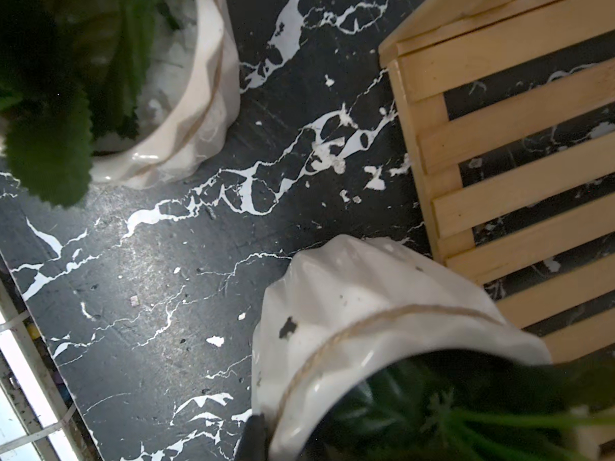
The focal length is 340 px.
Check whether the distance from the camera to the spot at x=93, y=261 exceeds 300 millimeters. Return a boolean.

False

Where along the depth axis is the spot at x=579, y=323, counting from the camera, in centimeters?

20.2 centimeters.

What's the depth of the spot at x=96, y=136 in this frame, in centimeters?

10.1 centimeters.

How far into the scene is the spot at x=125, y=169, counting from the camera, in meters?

0.099 meters.

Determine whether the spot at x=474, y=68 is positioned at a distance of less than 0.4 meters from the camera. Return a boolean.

True

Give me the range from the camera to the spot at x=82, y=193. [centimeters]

8.2 centimeters.

